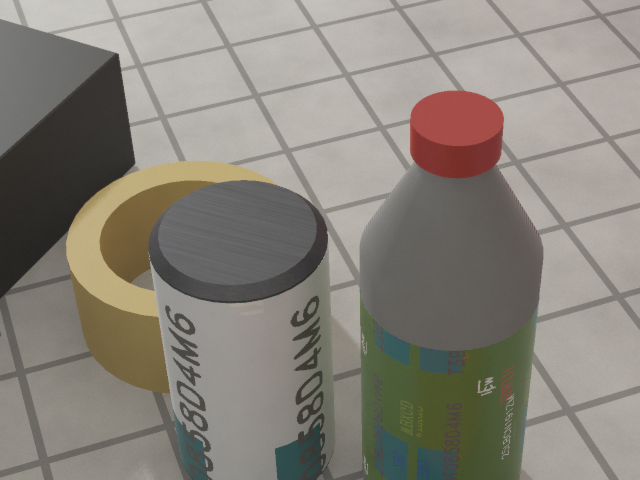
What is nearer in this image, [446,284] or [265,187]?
[446,284]

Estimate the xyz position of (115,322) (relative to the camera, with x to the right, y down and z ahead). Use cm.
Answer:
(-8.8, 3.5, 57.8)

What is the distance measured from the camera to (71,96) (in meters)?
0.65

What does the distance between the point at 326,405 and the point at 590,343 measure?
143 mm

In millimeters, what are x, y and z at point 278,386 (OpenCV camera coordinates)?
(-15, 55, 504)

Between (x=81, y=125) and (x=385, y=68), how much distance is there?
0.20 m

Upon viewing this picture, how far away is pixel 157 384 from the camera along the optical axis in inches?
23.44

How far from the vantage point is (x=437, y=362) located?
465 mm

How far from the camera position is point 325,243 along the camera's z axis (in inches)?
19.34

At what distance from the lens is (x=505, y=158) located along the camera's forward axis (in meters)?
0.71

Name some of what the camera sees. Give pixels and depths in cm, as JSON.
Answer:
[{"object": "can", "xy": [246, 331], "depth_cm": 48.1}]

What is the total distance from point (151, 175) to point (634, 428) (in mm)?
248

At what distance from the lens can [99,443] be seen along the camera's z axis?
578mm

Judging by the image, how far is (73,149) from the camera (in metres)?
0.66

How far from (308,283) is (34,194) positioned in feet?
0.70

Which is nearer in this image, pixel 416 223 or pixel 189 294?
pixel 416 223

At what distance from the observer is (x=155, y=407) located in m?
0.59

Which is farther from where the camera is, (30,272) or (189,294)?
(30,272)
